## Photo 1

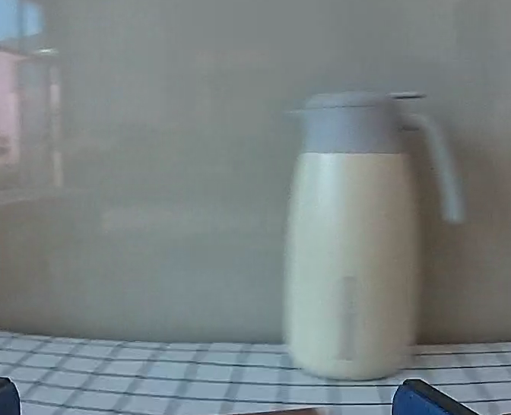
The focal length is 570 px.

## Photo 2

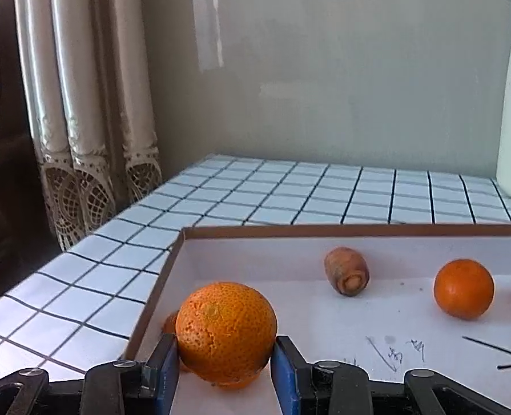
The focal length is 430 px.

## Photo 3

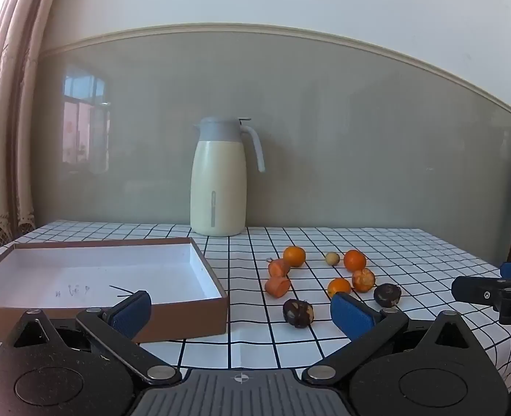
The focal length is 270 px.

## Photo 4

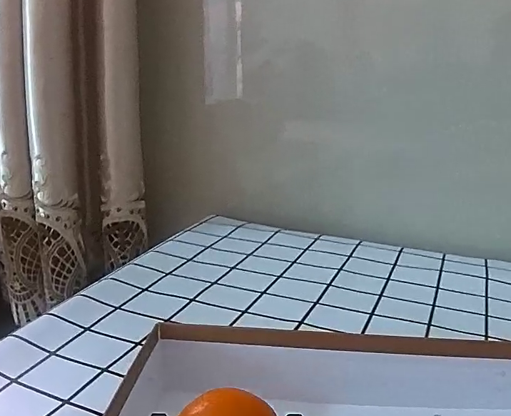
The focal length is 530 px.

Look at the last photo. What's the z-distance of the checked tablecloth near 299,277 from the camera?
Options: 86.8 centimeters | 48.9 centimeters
48.9 centimeters

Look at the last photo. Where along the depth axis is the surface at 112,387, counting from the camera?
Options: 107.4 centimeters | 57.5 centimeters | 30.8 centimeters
30.8 centimeters

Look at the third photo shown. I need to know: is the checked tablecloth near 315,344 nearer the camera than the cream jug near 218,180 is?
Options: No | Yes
Yes

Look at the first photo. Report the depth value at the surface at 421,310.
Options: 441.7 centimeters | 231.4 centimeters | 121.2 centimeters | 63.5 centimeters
63.5 centimeters

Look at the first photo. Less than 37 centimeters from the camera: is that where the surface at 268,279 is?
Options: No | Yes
No

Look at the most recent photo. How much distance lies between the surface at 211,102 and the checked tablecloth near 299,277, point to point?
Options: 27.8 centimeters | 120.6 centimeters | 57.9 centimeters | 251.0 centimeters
27.8 centimeters

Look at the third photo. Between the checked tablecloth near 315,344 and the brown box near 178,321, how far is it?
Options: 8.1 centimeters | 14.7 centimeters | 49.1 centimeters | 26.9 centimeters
14.7 centimeters

